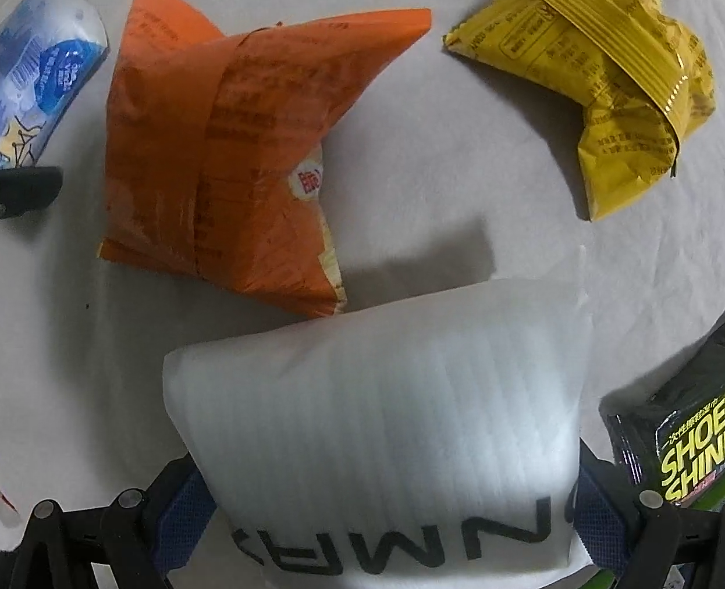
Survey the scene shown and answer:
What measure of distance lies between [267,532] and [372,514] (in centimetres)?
2.8

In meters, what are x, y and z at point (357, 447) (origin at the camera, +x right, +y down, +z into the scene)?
(-0.001, 0.031, 0.068)

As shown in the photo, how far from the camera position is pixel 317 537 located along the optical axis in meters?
0.069

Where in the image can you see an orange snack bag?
[234, 156]

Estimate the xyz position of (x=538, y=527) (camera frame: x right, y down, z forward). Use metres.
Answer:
(0.040, 0.054, 0.063)

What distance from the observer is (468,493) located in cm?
6.4

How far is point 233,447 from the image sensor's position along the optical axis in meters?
0.073

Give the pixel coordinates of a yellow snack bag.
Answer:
(614, 63)

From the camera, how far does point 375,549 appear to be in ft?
0.222

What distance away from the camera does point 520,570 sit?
0.210ft

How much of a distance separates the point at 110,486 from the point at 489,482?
15.9 cm

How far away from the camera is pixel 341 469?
0.068m

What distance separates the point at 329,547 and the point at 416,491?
27mm

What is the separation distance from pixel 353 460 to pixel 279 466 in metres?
0.017

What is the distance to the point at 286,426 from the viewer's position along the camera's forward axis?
0.071 meters

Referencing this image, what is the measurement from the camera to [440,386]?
0.068 m
